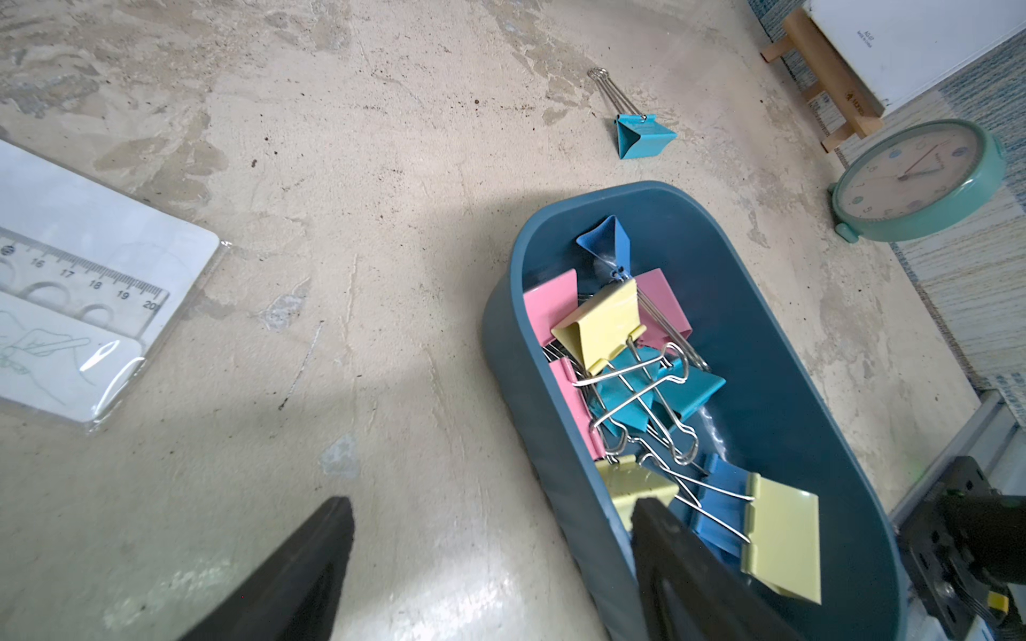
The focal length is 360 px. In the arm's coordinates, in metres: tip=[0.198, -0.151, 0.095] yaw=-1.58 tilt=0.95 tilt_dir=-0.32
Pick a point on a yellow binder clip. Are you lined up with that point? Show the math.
Yellow binder clip: pixel (596, 330)
Where the gripper would land if lowered vertically: (432, 503)
Offset right in the picture: about 0.073 m
Offset up in the picture: about 0.077 m
Picture right, in the arm's axes = (cos(yaw), sin(yaw)) = (cos(-1.58), sin(-1.58)) = (-0.009, -1.000)
Picture up, in the arm's axes = (-sin(yaw), cos(yaw)) = (1.000, -0.009)
Move = offset right * picture right + offset up * picture up = 0.073 * (-0.009, -1.000) + 0.077 * (1.000, -0.009) = (0.076, -0.074) m
New position = tip + move = (0.198, -0.151) + (0.076, -0.074) = (0.274, -0.225) m
Distance to move = sqrt(0.076^2 + (-0.074)^2) = 0.106 m
Lined up (within 0.02 m)? 0.106 >= 0.02, so no
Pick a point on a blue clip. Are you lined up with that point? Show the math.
Blue clip: pixel (643, 137)
Where the gripper would land if lowered vertically: (432, 503)
Offset right in the picture: about 0.152 m
Offset up in the picture: about 0.254 m
Picture right, in the arm's axes = (cos(yaw), sin(yaw)) = (cos(-1.58), sin(-1.58)) = (-0.009, -1.000)
Picture up, in the arm's axes = (-sin(yaw), cos(yaw)) = (1.000, -0.009)
Move = offset right * picture right + offset up * picture up = 0.152 * (-0.009, -1.000) + 0.254 * (1.000, -0.009) = (0.253, -0.154) m
New position = tip + move = (0.198, -0.151) + (0.253, -0.154) = (0.451, -0.305) m
Distance to move = sqrt(0.253^2 + (-0.154)^2) = 0.296 m
Lined up (within 0.02 m)? 0.296 >= 0.02, so no
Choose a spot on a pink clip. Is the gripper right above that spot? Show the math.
Pink clip: pixel (653, 283)
Where the gripper would land if lowered vertically: (432, 503)
Offset right in the picture: about 0.128 m
Offset up in the picture: about 0.117 m
Picture right, in the arm's axes = (cos(yaw), sin(yaw)) = (cos(-1.58), sin(-1.58)) = (-0.009, -1.000)
Picture up, in the arm's axes = (-sin(yaw), cos(yaw)) = (1.000, -0.009)
Move = offset right * picture right + offset up * picture up = 0.128 * (-0.009, -1.000) + 0.117 * (1.000, -0.009) = (0.116, -0.129) m
New position = tip + move = (0.198, -0.151) + (0.116, -0.129) = (0.314, -0.280) m
Distance to move = sqrt(0.116^2 + (-0.129)^2) = 0.173 m
Lined up (within 0.02 m)? 0.173 >= 0.02, so no
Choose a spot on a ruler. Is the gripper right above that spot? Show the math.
Ruler: pixel (108, 301)
Where the gripper would land if lowered vertically: (432, 503)
Offset right in the picture: about -0.132 m
Offset up in the picture: about 0.068 m
Picture right, in the arm's axes = (cos(yaw), sin(yaw)) = (cos(-1.58), sin(-1.58)) = (-0.009, -1.000)
Picture up, in the arm's axes = (-sin(yaw), cos(yaw)) = (1.000, -0.009)
Move = offset right * picture right + offset up * picture up = -0.132 * (-0.009, -1.000) + 0.068 * (1.000, -0.009) = (0.069, 0.131) m
New position = tip + move = (0.198, -0.151) + (0.069, 0.131) = (0.267, -0.020) m
Distance to move = sqrt(0.069^2 + 0.131^2) = 0.148 m
Lined up (within 0.02 m)? 0.148 >= 0.02, so no
